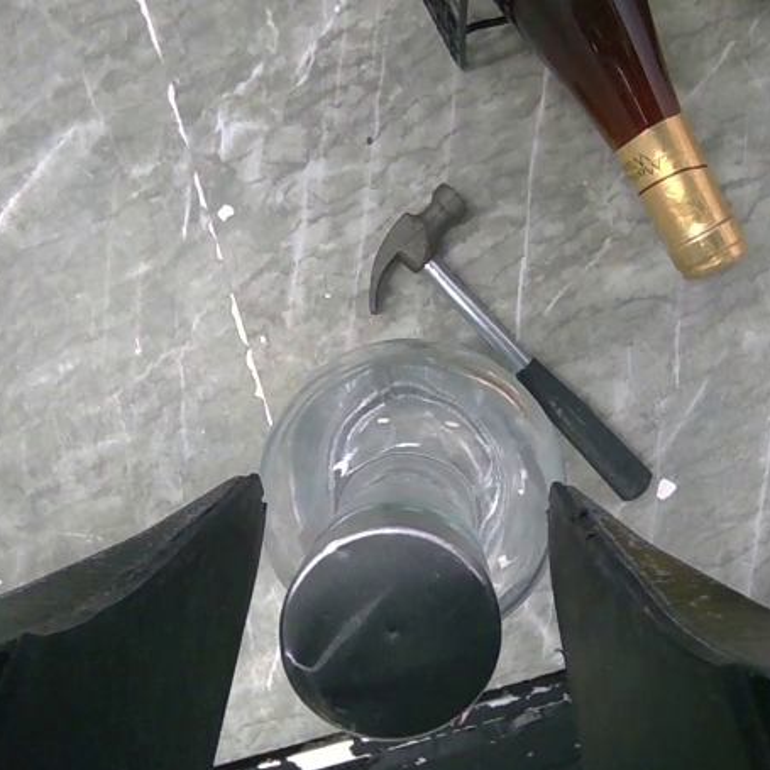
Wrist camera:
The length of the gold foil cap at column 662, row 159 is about 6 cm.
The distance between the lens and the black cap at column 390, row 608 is 11 cm.
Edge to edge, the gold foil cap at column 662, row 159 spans 3 cm.
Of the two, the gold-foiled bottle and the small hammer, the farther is the small hammer.
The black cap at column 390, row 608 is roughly 3 cm across.
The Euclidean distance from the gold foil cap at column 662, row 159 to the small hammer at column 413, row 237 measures 11 cm.
